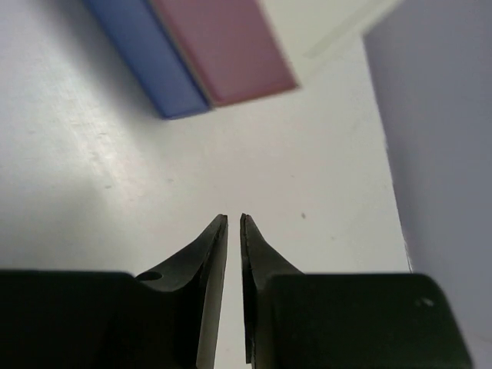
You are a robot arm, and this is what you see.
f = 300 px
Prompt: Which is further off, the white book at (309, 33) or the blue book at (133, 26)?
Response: The blue book lies farther out.

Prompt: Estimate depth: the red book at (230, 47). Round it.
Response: It's roughly 15 centimeters from the lens.

